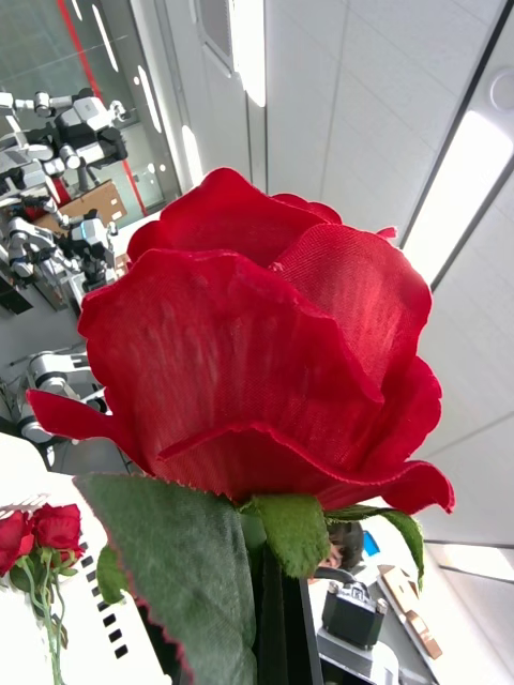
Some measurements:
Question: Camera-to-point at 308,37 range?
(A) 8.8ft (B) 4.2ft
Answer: A

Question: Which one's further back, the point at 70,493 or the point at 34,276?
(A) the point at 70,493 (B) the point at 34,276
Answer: B

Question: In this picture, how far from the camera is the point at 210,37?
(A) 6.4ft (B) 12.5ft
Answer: B

